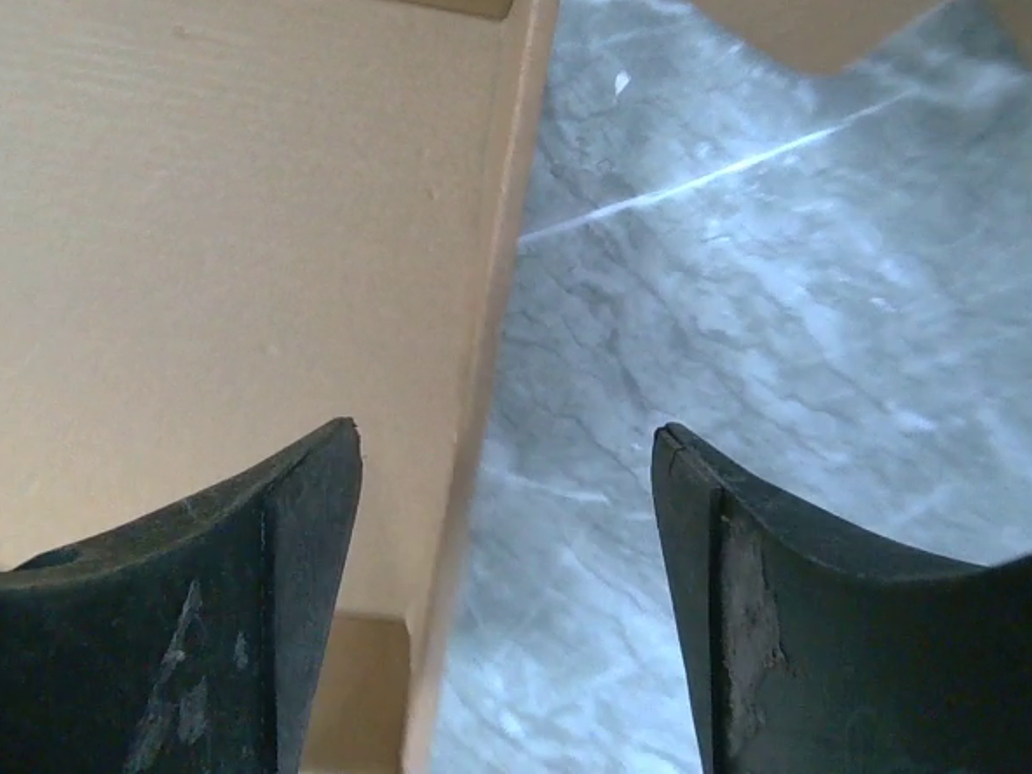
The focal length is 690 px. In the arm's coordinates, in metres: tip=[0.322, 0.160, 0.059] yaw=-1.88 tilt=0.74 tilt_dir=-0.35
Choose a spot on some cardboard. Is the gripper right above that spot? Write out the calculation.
Cardboard: pixel (243, 185)
Spot straight below the gripper: (515, 380)
Gap right in the image ≈ -0.078 m
Gap up in the image ≈ 0.056 m
Image right, in the arm's axes = (cos(yaw), sin(yaw)) = (cos(-1.88), sin(-1.88)) = (-0.304, -0.953)
Image up, in the arm's axes = (-sin(yaw), cos(yaw)) = (0.953, -0.304)
Move = gap right * image right + gap up * image up = -0.078 * (-0.304, -0.953) + 0.056 * (0.953, -0.304) = (0.077, 0.057) m
Target = tip + move = (0.322, 0.160) + (0.077, 0.057) = (0.399, 0.217) m
Length of the move = sqrt(0.077^2 + 0.057^2) = 0.096 m
Lined up (within 0.02 m)? 0.096 >= 0.02, so no
